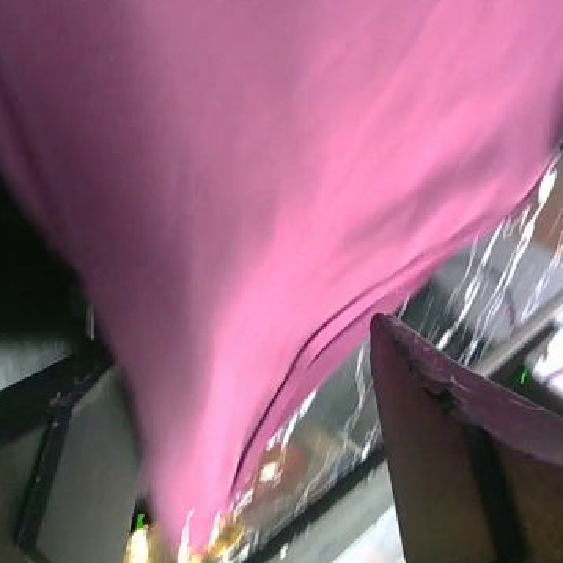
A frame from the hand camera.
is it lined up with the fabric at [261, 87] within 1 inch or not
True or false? False.
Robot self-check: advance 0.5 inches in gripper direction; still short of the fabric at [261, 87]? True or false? True.
